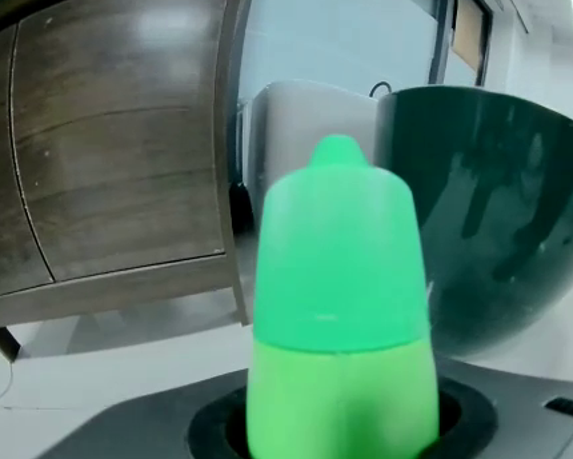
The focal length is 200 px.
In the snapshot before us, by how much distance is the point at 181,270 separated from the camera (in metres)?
0.37

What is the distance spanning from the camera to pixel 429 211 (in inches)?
9.35

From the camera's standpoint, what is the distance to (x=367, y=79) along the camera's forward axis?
120.7 cm

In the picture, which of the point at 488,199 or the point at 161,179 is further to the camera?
the point at 161,179

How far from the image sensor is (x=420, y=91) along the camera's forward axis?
20.5 centimetres

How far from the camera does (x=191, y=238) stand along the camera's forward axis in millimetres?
359

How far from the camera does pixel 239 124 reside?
112.2 cm

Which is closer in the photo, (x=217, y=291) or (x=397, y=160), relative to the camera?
(x=397, y=160)

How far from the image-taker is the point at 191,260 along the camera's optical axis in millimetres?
372

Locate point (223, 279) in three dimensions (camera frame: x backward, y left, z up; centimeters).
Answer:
(-41.0, 13.1, -9.9)

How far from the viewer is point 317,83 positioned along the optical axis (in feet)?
1.44

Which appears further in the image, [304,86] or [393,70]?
[393,70]

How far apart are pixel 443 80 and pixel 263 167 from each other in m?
1.95

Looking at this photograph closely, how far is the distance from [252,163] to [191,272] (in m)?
0.55

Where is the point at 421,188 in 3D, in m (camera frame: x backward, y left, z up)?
(-0.240, -0.185, 0.063)

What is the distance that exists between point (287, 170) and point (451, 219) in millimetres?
411

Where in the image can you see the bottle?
(340, 312)

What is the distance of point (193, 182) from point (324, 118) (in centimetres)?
34.8
